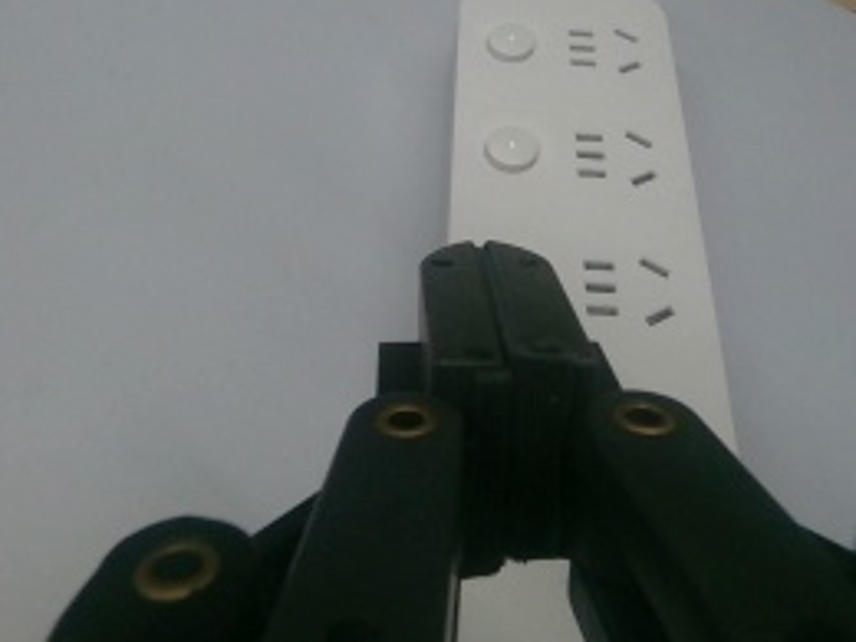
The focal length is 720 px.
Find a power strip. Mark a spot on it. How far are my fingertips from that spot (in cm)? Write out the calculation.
Where the fingertips would meet: pixel (456, 311), depth ~ 11.2 cm
Power strip: pixel (567, 159), depth ~ 19.2 cm
Forward = object depth - fingertip depth = 19.2 - 11.2 = 8.0 cm
Right of the fingertips ~ 3.6 cm
Down from the fingertips ~ -3.5 cm
Straight-line distance = sqrt(forward**2 + right**2 + down**2) = sqrt(8.0**2 + 3.6**2 + (-3.5)**2) = 9.4 cm
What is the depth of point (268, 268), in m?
0.212
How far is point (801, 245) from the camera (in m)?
0.218
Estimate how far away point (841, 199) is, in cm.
22.7
